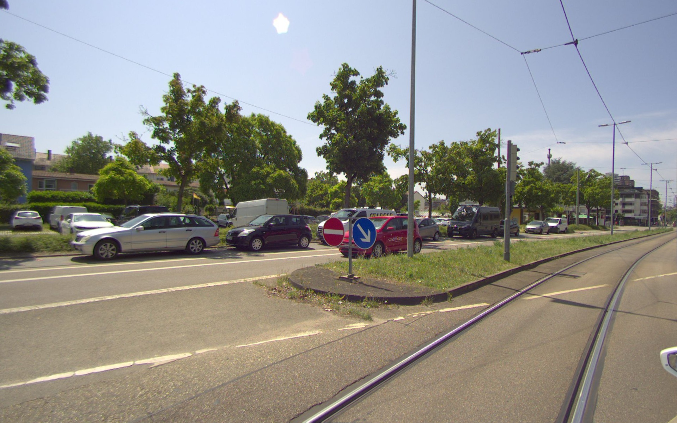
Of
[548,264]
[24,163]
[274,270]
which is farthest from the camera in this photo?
[24,163]

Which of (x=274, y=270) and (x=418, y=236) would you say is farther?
(x=418, y=236)

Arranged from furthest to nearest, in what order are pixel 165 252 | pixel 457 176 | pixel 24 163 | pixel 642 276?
pixel 24 163, pixel 457 176, pixel 165 252, pixel 642 276

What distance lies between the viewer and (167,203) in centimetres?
5022

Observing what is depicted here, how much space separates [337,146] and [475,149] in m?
17.5

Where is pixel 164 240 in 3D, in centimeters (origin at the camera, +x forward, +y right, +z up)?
(1178, -599, -88)

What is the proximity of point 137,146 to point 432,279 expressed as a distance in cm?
1158

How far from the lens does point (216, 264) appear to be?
32.5 feet

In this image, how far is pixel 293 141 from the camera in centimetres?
4728

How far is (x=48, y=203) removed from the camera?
3426 cm

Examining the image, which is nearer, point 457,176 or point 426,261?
point 426,261

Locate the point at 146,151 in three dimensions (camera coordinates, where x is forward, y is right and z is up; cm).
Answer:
(1333, -745, 232)

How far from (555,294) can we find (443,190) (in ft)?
95.6

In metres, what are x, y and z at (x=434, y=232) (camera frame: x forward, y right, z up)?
(23.76, 6.42, -1.24)

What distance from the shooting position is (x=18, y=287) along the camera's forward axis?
664 cm

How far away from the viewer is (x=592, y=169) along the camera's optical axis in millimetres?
67589

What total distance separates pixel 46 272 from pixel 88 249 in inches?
77.6

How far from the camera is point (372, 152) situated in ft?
70.0

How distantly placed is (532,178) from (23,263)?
51.9 meters

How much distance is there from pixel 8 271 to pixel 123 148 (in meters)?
6.03

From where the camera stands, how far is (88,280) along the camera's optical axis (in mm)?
7310

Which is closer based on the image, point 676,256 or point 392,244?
point 392,244

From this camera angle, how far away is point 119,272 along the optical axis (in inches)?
336
